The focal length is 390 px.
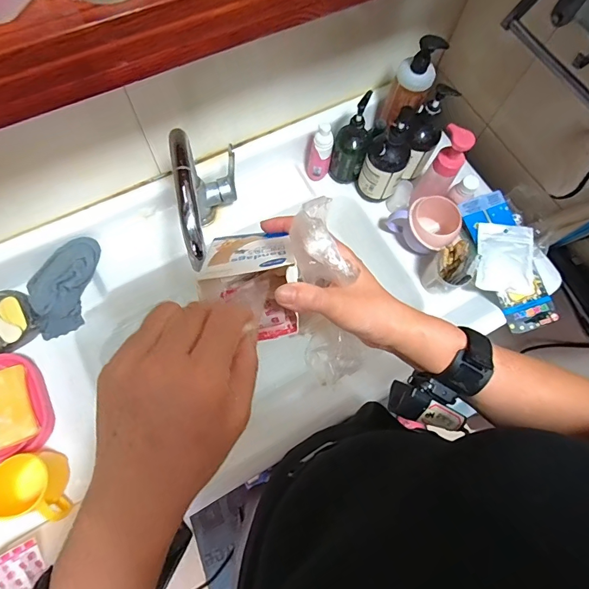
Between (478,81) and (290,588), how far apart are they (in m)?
0.91

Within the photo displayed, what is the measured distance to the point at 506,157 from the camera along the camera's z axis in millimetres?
734

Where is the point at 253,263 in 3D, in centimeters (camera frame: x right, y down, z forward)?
(-3.2, -2.4, 30.2)

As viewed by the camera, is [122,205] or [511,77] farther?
[511,77]

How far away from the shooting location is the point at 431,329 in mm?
326

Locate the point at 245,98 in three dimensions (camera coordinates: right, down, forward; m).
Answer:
(-0.082, -0.331, 0.657)

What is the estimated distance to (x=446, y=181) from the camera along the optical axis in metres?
0.70

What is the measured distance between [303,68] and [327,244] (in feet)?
1.80

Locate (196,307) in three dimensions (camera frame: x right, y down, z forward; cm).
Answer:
(-6.1, 0.8, 24.1)

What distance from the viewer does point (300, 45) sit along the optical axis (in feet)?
2.17

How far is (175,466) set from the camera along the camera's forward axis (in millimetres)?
205

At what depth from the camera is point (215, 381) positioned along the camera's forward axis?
0.21 m

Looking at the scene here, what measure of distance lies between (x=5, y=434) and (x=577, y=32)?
1.00 metres

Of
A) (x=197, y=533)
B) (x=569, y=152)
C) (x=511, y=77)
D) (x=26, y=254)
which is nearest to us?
(x=569, y=152)

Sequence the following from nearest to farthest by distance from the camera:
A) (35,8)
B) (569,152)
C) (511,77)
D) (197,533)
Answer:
(35,8)
(569,152)
(511,77)
(197,533)

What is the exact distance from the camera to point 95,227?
657 mm

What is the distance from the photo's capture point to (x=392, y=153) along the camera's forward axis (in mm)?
649

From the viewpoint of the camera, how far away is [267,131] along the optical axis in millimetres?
714

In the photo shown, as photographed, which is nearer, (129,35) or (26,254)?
(129,35)

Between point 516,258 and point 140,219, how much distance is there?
0.65 metres

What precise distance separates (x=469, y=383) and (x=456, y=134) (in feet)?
1.48

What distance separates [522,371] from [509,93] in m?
0.66

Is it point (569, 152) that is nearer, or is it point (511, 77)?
point (569, 152)
